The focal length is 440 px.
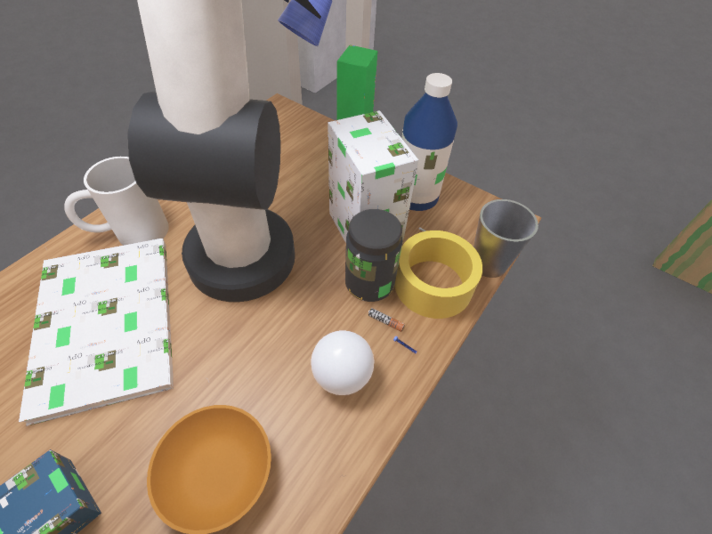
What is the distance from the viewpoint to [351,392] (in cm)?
43.5

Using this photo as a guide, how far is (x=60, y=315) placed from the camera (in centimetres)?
49.5

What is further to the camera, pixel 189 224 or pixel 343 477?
pixel 189 224

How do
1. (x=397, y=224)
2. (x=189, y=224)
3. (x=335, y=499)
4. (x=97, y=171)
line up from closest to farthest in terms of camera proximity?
(x=335, y=499), (x=397, y=224), (x=97, y=171), (x=189, y=224)

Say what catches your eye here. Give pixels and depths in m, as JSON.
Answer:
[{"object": "ball", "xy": [342, 362], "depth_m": 0.420}, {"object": "cup", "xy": [505, 225], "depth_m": 0.555}, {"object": "jar", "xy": [372, 254], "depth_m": 0.461}]

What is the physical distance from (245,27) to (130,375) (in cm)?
171.3

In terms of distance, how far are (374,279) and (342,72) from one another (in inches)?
10.25

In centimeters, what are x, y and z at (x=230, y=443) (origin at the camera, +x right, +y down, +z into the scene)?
(-12.3, 17.3, 42.7)

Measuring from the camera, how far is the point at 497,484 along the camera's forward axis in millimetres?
1154

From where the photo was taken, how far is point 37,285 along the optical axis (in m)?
0.53

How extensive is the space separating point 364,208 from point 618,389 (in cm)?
122.8

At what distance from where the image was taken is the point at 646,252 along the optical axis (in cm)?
166.1

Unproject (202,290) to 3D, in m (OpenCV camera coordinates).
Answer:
(-0.185, 0.028, 0.525)

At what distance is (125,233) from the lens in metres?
0.55

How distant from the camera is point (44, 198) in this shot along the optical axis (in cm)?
171.9

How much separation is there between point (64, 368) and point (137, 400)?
86mm

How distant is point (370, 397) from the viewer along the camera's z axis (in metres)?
0.46

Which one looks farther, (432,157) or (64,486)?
(432,157)
